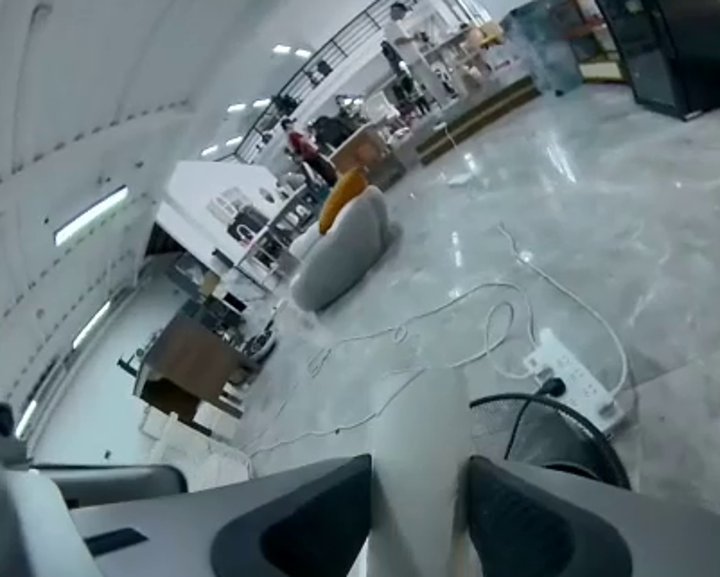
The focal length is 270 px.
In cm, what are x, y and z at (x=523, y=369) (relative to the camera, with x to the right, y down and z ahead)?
(34.0, 16.6, 48.2)

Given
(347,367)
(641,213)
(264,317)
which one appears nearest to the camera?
(641,213)

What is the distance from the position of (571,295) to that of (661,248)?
249 millimetres

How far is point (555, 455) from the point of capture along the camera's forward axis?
0.319m

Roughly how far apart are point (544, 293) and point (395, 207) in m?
1.851

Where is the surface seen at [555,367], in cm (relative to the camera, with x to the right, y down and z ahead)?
(35.9, 14.2, 40.2)

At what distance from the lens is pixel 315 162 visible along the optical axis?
438.4cm

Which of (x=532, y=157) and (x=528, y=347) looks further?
(x=532, y=157)

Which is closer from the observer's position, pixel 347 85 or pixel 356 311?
pixel 356 311

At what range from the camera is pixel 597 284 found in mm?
469

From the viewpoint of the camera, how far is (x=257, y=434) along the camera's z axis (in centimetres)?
133.6

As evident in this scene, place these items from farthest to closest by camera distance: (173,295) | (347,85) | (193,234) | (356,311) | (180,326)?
(347,85) → (173,295) → (193,234) → (180,326) → (356,311)

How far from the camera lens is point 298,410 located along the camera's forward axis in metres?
1.136

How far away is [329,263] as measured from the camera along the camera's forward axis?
5.015 ft

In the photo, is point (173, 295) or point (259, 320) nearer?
point (259, 320)

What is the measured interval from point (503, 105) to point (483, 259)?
2366 millimetres

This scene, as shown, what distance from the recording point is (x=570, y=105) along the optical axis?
133.4cm

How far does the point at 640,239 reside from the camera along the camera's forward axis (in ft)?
1.440

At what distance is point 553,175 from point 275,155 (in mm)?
8253

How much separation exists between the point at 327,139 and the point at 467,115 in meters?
2.010

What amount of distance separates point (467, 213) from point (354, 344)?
80.5 cm

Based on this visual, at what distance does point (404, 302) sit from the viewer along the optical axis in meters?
1.062

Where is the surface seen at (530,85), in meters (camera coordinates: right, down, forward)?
(1.515, -2.070, 2.035)
